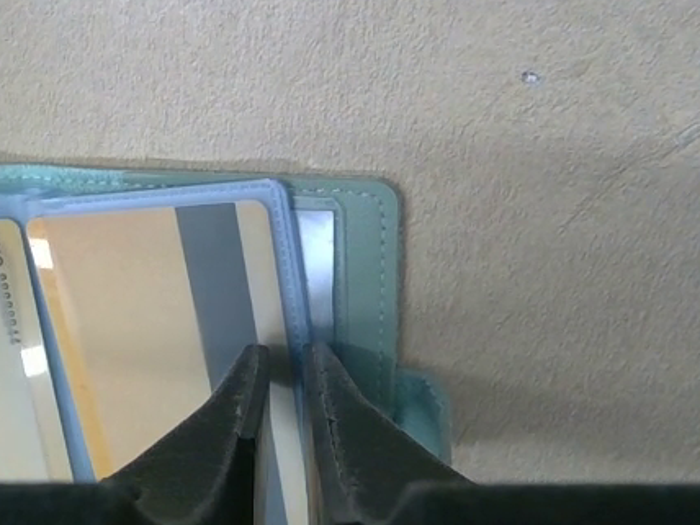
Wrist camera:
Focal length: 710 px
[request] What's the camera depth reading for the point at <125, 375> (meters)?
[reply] ~0.157 m
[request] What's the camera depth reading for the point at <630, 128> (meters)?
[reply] ~0.126 m
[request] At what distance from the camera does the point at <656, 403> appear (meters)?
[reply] ~0.142 m
